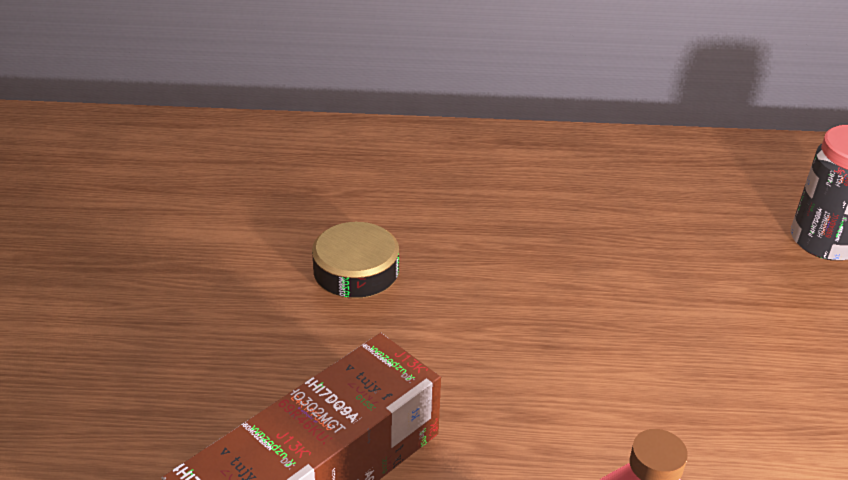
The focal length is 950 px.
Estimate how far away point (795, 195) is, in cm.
107.3
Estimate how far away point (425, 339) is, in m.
0.879
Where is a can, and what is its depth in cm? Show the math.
Location: (355, 260)
Edge pixels: (313, 260), (398, 260)
Span in pixels = 398 − 313 = 85 px
True span ≈ 8.2 cm
Distance from the camera = focal length × true span ÷ span in pixels = 950 × 8.2 ÷ 85 = 91.6 cm
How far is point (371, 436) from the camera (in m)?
0.712
